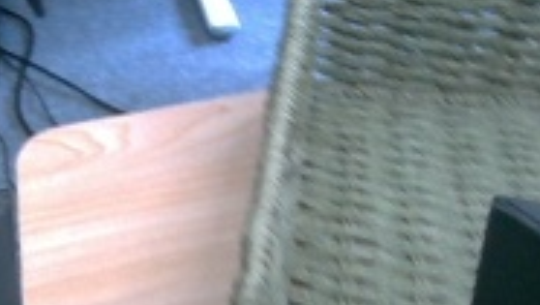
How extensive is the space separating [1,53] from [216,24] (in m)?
0.522

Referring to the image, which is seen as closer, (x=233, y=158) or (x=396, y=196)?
(x=396, y=196)

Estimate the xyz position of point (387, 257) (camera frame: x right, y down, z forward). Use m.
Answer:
(0.049, 0.045, 0.273)

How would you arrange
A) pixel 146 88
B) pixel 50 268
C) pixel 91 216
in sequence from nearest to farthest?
pixel 50 268 → pixel 91 216 → pixel 146 88

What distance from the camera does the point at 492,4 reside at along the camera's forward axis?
1.069 ft

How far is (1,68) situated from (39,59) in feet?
0.303

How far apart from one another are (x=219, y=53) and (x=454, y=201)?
124.1cm

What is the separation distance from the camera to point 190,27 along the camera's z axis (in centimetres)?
158.1

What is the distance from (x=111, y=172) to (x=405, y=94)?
0.530 feet

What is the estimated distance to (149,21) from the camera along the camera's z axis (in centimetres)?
160.2

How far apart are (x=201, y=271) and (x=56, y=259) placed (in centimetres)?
6.7

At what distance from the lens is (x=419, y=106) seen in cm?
34.8

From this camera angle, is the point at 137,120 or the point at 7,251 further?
the point at 137,120

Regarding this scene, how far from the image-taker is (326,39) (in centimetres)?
33.8

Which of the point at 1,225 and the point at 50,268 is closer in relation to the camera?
the point at 1,225

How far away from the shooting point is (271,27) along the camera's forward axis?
1.581 m

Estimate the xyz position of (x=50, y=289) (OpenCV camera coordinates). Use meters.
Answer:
(-0.096, 0.060, 0.263)

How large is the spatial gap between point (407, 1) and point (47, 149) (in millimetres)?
199

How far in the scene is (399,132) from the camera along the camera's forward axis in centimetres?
33.2

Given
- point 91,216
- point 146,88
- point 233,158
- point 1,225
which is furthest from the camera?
point 146,88

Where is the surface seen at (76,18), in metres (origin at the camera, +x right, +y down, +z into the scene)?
(-0.499, -0.343, 1.608)

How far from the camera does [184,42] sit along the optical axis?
153.7 cm

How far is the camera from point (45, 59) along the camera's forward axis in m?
1.475
